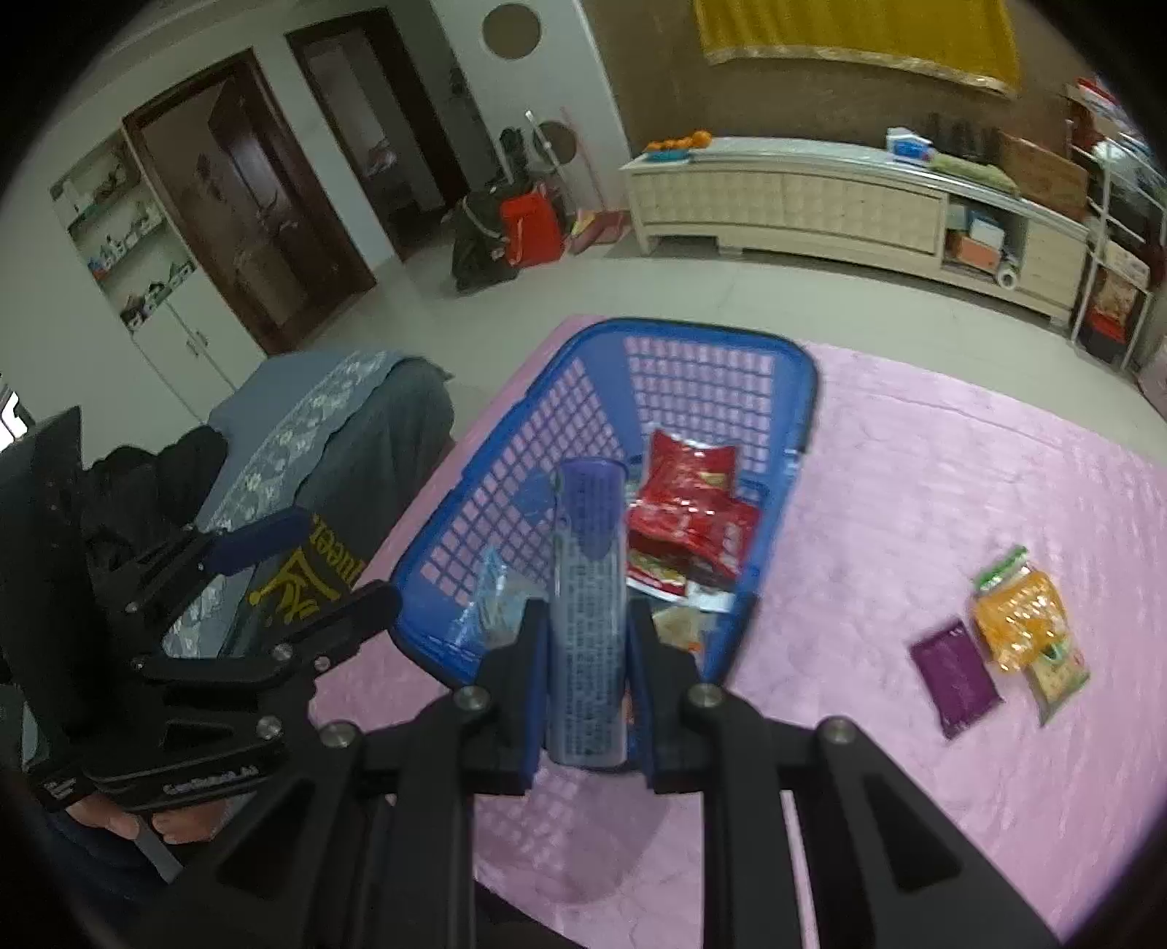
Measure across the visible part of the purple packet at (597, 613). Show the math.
Actual size: about 1.8 cm
Edge pixels: (550, 613), (626, 613)
Size in the image = 626 - 550 = 76 px
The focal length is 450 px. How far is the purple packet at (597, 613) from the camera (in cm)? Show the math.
Depth = focal length * actual size / size in the image = 450 * 1.8 / 76 = 10.7 cm
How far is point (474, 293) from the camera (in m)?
1.72
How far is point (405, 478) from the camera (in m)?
0.68
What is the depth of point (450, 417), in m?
0.76
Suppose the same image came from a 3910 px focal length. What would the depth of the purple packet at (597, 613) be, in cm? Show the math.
Depth = focal length * actual size / size in the image = 3910 * 1.8 / 76 = 92.6 cm
